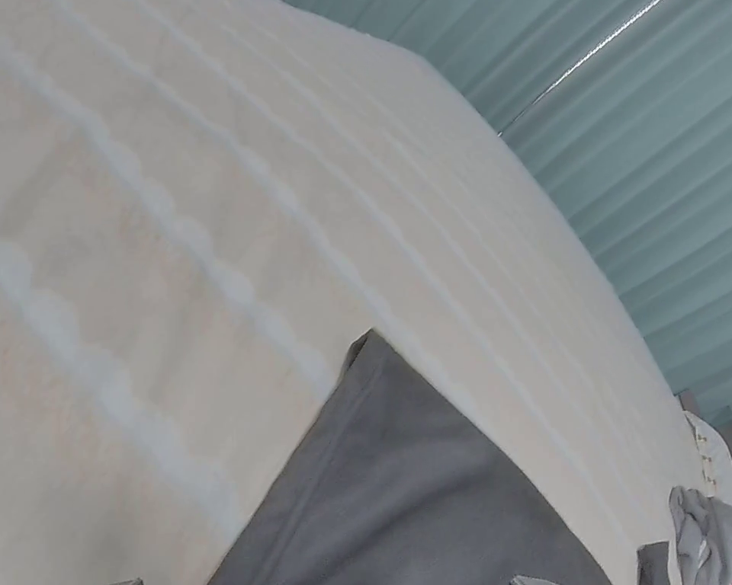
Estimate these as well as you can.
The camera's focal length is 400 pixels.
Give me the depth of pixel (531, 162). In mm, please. around 1507 mm
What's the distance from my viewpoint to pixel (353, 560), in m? around 0.129 m
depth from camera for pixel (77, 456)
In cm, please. around 9.6 cm
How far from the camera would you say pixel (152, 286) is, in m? around 0.151 m
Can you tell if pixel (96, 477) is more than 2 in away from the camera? yes
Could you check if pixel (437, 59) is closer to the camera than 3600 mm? yes
